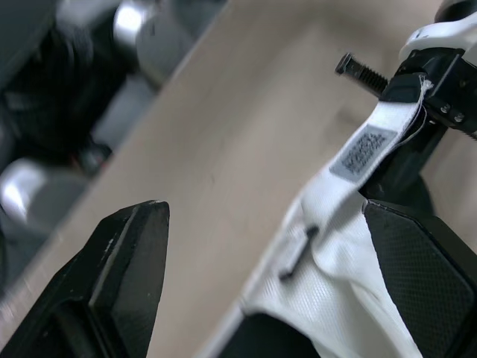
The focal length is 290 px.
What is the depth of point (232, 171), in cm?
22.0
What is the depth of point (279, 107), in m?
0.23
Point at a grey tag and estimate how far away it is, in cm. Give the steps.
Location: (355, 160)
Edges: (341, 177), (381, 128)
Span in the image = sqrt((381 - 341)**2 + (177 - 128)**2) = 63 px
Real span ~ 3.7 cm
Depth = focal length * real span / span in the image = 290 * 3.7 / 63 = 17.0 cm
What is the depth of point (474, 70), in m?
0.15
